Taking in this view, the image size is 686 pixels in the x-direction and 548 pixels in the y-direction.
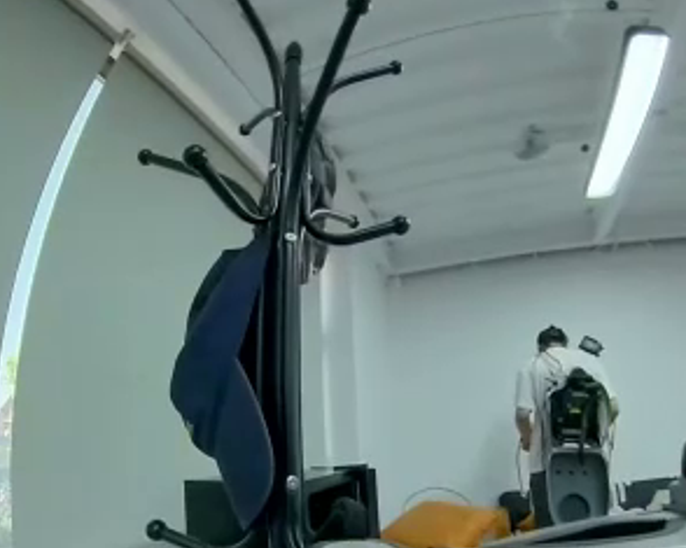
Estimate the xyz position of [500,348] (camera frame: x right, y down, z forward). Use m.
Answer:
(1.287, 0.557, 2.670)

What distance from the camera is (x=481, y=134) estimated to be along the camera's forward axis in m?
2.099

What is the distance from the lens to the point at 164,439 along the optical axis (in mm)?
967

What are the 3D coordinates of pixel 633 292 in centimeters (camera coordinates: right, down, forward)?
(236.8, 0.0, 243.6)

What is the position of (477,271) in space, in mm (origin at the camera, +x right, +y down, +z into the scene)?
(1175, -57, 3051)

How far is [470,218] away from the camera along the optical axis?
2857 mm

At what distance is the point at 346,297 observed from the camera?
2.351m

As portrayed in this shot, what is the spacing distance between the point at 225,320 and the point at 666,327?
10.784 ft

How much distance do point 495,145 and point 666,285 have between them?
6.185ft

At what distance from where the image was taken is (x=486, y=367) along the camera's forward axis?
8.674 feet

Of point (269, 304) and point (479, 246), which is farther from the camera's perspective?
point (479, 246)

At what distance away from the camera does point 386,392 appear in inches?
102.83

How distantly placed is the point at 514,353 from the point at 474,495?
1.199 metres

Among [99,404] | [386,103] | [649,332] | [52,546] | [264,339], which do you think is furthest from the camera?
[649,332]

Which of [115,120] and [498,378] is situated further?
[498,378]

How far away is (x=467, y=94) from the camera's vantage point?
1858 mm

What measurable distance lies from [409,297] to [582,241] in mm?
1592

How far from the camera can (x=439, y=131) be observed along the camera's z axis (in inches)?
83.08

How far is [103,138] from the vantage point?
1074 millimetres

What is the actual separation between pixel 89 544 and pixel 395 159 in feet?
7.951

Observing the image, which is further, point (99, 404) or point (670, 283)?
point (670, 283)

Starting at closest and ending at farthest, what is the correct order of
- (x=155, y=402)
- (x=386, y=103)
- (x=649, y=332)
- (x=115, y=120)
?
(x=155, y=402) → (x=115, y=120) → (x=386, y=103) → (x=649, y=332)

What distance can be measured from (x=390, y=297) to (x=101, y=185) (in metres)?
2.574
